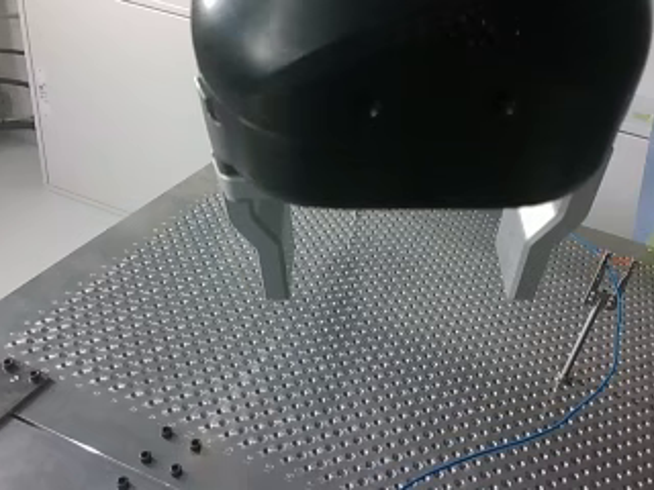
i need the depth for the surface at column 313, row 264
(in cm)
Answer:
81.6 centimetres.
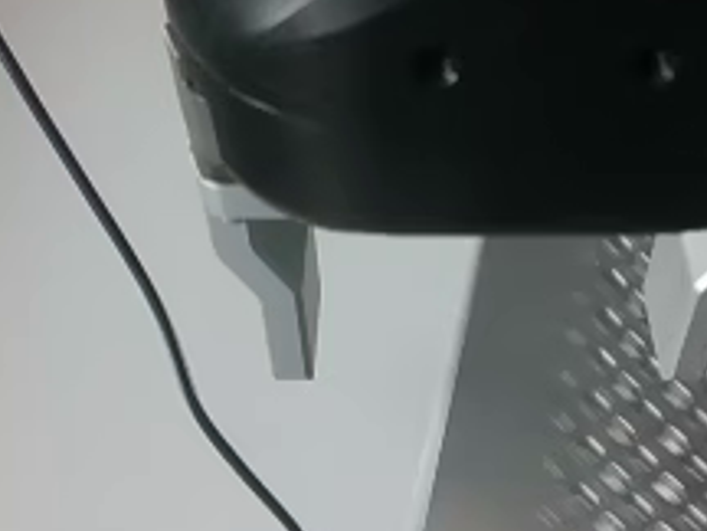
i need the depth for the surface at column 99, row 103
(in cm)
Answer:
56.1 centimetres.
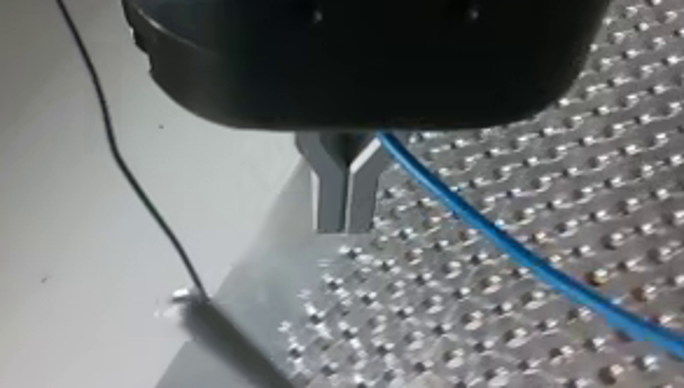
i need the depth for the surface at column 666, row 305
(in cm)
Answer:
30.8 centimetres.
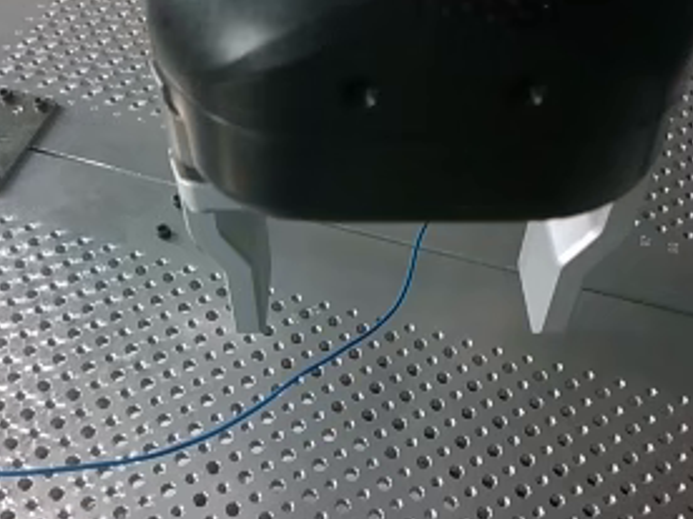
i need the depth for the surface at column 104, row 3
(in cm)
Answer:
69.9 centimetres.
